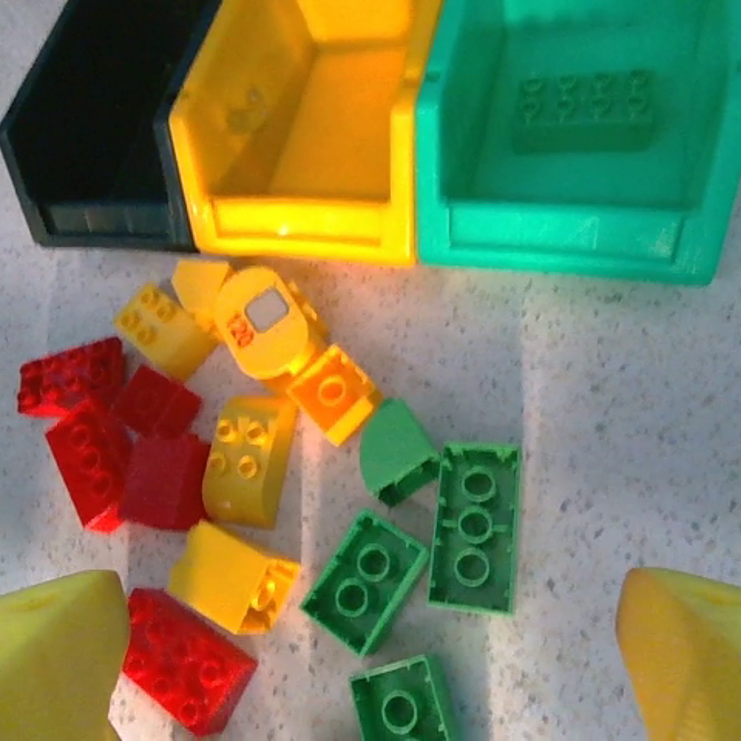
To set a cup down right next to the yellow brick at (x=238, y=582), which side of the image should it go on, right or left?

left

Does the yellow brick at (x=238, y=582) appear somewhere other than right of the photo's centre?

yes

If this photo were rotated a quarter turn counterclockwise, would the green brick at (x=368, y=579) end up below or above the red lego at (x=196, y=675)?

above

If x-coordinates increased from the right edge toward the left edge, would the green brick at (x=368, y=579) have a lower x-coordinate than the red lego at (x=196, y=675)?

yes

